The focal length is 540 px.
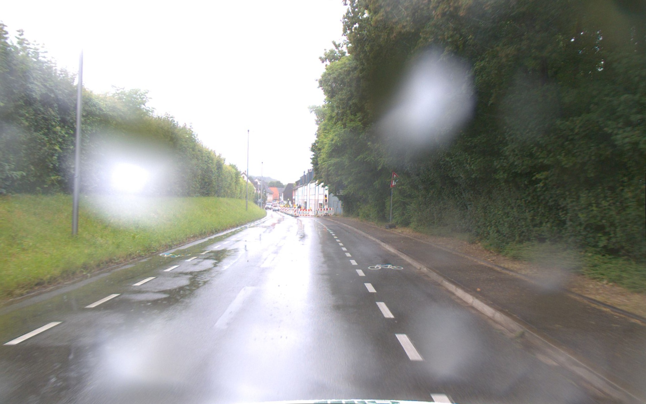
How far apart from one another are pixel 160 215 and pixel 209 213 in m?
10.7

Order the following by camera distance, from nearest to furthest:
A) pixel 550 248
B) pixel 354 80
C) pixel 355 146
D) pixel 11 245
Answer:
pixel 11 245 → pixel 550 248 → pixel 354 80 → pixel 355 146

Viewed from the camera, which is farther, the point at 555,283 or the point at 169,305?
the point at 555,283

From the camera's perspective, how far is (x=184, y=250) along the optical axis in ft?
64.2

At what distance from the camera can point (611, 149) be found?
868cm

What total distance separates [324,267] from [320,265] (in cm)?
28

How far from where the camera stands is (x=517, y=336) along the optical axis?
20.7ft

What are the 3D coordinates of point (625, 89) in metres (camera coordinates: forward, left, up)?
(8.12, -4.44, 1.55)

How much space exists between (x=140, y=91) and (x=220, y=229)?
754 centimetres

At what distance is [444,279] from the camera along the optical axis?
10.3 m

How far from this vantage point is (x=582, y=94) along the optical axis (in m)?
8.98

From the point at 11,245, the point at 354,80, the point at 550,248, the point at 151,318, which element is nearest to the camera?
the point at 151,318

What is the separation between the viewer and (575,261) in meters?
9.84

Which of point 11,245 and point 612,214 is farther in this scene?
point 11,245

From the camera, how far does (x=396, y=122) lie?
18047mm

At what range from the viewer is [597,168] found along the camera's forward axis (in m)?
9.36

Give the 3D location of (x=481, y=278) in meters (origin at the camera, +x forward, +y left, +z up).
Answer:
(9.98, -2.81, -1.39)

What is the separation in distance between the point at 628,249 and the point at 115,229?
12.8 m

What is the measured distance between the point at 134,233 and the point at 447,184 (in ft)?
34.9

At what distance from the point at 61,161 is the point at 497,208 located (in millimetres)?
13231

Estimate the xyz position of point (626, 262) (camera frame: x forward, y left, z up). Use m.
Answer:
(9.01, -4.94, -1.01)

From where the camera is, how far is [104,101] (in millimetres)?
20330

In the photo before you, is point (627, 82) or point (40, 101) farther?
point (40, 101)
